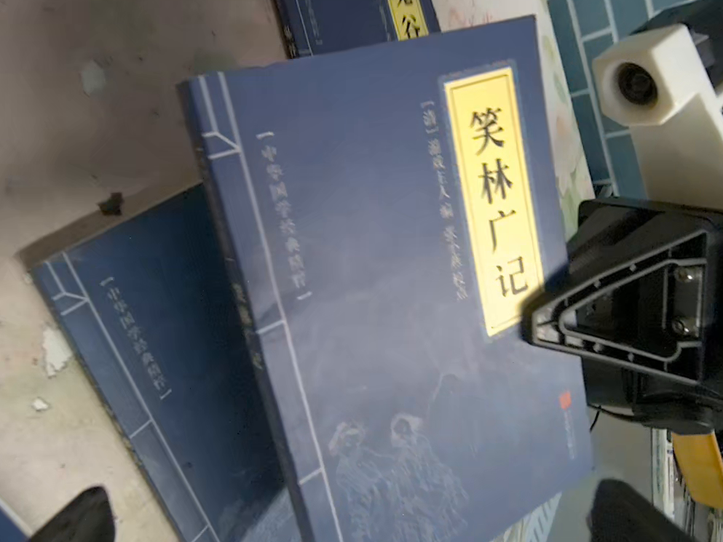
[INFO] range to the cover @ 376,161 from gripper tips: 94 mm
